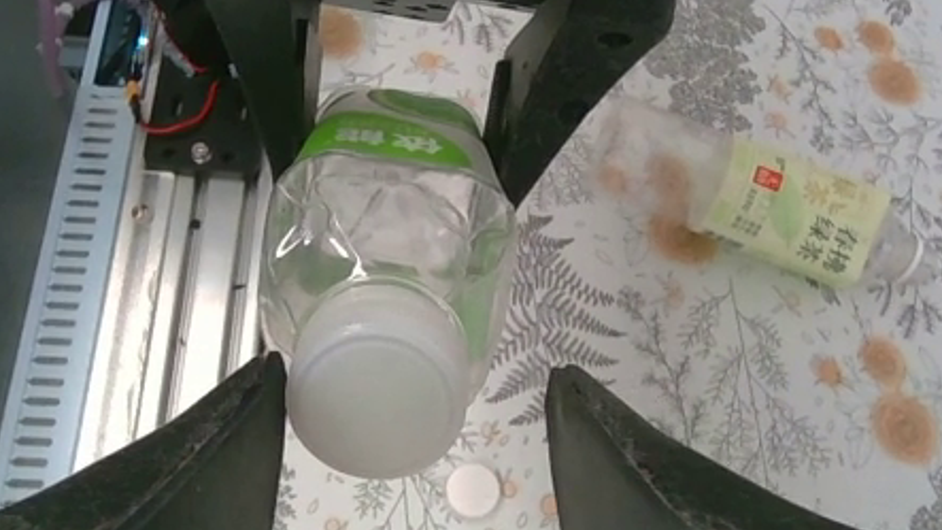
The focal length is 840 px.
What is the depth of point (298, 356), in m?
0.145
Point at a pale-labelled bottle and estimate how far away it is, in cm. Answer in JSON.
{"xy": [783, 211], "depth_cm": 48.7}
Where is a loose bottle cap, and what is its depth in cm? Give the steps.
Position in the image: (475, 492)
Endpoints: (474, 462), (474, 518)
Size in the image = 518 − 462 = 56 px
Physical size ≈ 2.9 cm
Depth = focal length × physical size / size in the image = 840 × 2.9 / 56 = 43.5 cm
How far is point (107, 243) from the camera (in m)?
0.491
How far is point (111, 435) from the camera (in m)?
0.446
